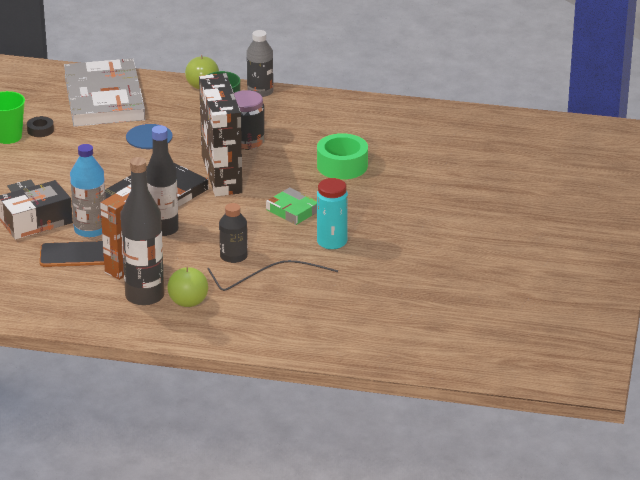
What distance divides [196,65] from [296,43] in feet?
7.164

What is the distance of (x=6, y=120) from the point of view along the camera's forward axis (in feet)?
15.673

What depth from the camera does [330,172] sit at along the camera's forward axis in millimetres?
4699

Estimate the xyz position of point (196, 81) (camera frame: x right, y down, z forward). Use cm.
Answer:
(-27.3, -35.1, 497.9)

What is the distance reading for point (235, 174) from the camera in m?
4.625

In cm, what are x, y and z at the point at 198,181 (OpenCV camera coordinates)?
(-25.1, -12.1, 464.5)

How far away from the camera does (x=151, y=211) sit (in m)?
4.221

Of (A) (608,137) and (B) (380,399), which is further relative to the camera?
(B) (380,399)

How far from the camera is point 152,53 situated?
23.235 ft

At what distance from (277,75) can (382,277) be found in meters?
2.644

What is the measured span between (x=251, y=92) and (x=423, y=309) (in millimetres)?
740

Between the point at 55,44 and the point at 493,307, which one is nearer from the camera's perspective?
the point at 493,307

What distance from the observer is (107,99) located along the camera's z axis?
492.0cm

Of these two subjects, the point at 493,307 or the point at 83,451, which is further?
the point at 83,451

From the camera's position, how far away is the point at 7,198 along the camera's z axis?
4523 millimetres

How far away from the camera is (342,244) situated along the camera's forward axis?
4.476 metres

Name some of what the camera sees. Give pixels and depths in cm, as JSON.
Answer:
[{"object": "bottle", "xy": [142, 240], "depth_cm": 423.7}, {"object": "box", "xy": [292, 206], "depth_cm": 456.9}]

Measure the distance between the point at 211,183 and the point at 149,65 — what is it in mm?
2400
